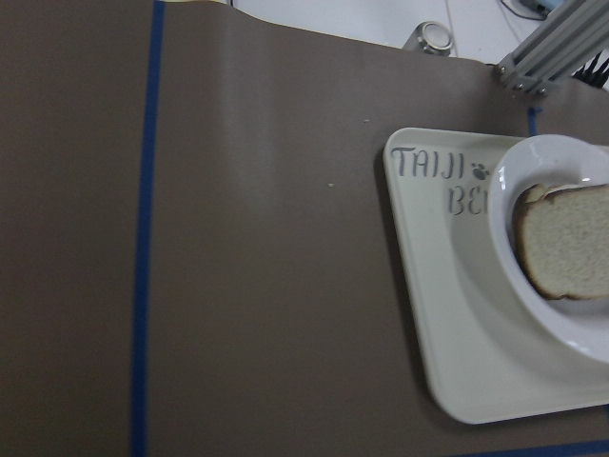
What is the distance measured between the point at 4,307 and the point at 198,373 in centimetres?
13.5

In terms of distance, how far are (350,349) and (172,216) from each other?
17.4 centimetres

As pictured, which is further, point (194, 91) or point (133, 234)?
point (194, 91)

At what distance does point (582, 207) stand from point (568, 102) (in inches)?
7.28

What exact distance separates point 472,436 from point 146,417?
25.3 centimetres

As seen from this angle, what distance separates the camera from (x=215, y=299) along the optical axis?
0.333m

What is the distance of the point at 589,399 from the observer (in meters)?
0.398

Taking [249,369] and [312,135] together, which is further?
[312,135]

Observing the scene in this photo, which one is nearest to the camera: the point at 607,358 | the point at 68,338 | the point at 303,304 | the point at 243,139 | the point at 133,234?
the point at 68,338

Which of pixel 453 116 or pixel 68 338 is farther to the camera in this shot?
pixel 453 116

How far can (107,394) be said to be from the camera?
293 millimetres

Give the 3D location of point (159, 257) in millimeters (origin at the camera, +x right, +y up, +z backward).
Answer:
(-108, -20, -330)

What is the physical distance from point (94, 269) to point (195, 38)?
0.733 feet

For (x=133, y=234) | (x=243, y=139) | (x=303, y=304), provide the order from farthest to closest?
(x=243, y=139), (x=303, y=304), (x=133, y=234)

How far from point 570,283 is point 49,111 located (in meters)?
0.469

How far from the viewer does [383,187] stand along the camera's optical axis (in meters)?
0.408

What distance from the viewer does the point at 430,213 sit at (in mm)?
412

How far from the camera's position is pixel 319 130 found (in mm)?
407

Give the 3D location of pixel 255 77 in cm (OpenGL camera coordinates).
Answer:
(-4.5, 14.0, -40.4)

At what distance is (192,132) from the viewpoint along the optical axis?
368mm

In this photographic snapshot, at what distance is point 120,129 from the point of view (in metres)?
0.351

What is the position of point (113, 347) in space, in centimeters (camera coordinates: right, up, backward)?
(-13.1, -8.0, -30.3)

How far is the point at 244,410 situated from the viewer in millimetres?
314
